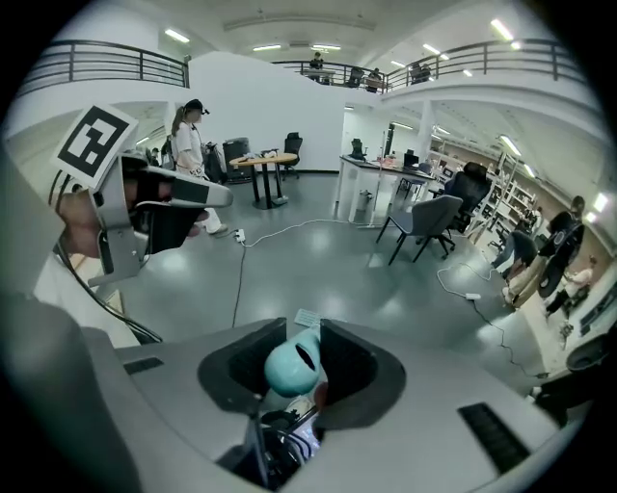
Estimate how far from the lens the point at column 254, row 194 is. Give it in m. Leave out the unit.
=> 2.151
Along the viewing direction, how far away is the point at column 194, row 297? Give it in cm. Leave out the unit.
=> 102.3
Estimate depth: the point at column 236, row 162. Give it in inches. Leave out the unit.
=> 64.8
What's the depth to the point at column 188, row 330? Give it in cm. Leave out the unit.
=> 81.9
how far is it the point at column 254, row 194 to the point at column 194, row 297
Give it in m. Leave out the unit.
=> 1.705
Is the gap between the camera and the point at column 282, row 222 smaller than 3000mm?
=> yes
